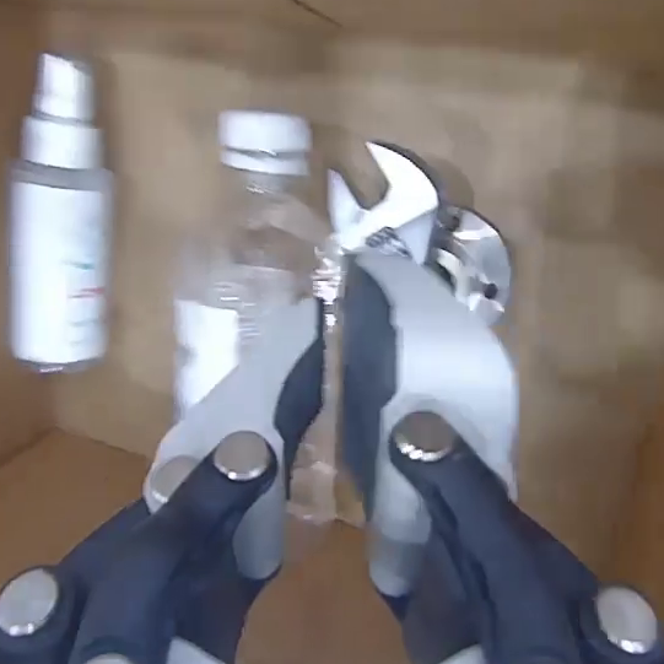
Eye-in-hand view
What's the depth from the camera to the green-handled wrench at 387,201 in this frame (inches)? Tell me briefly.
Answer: The green-handled wrench at 387,201 sits 8.5 inches from the camera.
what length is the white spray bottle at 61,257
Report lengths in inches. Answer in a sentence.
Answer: From one end to the other, the white spray bottle at 61,257 is roughly 5.5 inches.
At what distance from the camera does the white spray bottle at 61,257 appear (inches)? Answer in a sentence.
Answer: The distance between the lens and the white spray bottle at 61,257 is 10.0 inches.
